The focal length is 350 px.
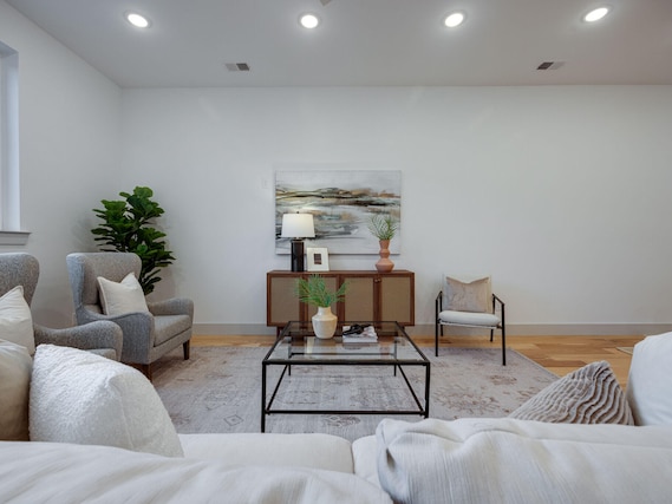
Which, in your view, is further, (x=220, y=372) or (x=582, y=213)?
(x=582, y=213)

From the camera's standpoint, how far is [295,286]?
12.3 ft

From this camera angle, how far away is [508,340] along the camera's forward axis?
4024 mm

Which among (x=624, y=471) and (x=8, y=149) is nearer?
(x=624, y=471)

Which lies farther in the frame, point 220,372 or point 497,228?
point 497,228

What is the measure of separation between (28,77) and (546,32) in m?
4.43

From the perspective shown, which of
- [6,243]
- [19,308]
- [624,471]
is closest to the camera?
[624,471]

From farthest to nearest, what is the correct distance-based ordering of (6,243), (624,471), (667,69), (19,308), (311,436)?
(667,69), (6,243), (19,308), (311,436), (624,471)

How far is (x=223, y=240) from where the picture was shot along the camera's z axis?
4198 millimetres

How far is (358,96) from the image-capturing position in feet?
13.7

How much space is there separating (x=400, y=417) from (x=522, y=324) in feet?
8.81

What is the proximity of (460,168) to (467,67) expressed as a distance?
3.48ft

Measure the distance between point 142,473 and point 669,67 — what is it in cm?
548

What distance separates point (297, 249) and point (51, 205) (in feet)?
7.62

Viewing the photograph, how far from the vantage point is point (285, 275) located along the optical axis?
3.79m

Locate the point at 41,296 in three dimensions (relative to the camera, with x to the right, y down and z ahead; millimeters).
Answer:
(-2578, 393, 3040)

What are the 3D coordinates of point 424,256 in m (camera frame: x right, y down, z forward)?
(1.05, 0.06, 4.21)

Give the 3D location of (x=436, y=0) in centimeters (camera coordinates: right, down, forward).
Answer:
(76, -191, 268)

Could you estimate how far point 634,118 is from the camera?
13.7 feet

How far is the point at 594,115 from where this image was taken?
419 centimetres

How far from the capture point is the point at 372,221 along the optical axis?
4171 millimetres

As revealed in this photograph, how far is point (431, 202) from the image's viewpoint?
421 centimetres

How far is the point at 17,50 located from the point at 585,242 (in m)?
5.89
